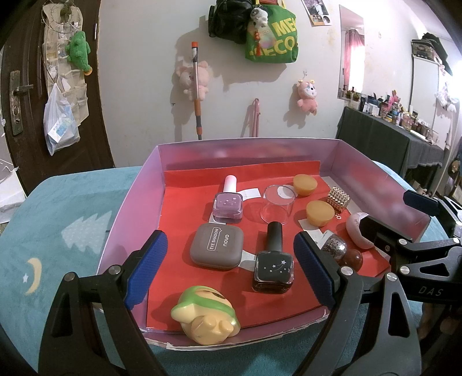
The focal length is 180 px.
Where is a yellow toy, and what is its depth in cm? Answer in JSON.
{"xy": [206, 315], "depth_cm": 8.1}
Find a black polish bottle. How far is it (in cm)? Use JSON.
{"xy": [273, 274], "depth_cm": 12.9}
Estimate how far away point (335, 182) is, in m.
0.281
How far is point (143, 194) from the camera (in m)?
0.174
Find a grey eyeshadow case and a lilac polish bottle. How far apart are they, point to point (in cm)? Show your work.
Grey eyeshadow case: at (217, 244), depth ≈ 15.9 cm
Lilac polish bottle: at (228, 201), depth ≈ 20.9 cm
Difference across the image ≈ 3.7 cm
Depth difference = 20.9 − 15.9 = 5.0 cm
Distance = √(difference across the image² + depth difference²) = √(3.7² + 5.0²) = 6.2 cm
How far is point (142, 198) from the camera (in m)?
0.170
